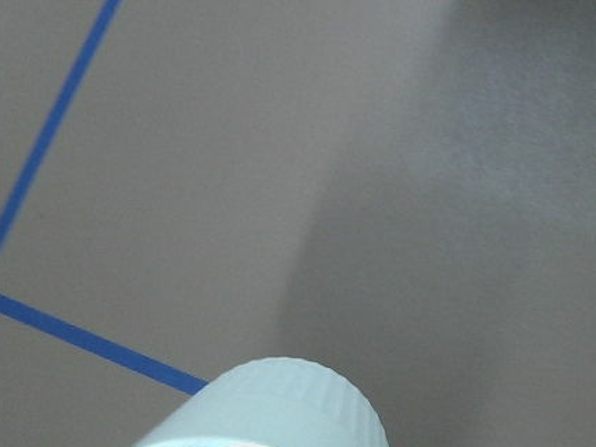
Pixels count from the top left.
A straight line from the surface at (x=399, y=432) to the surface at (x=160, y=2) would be 11.8 inches long.
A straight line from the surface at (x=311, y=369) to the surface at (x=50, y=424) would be 9.3 inches long.
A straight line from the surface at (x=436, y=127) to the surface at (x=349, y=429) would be 9.7 inches long.
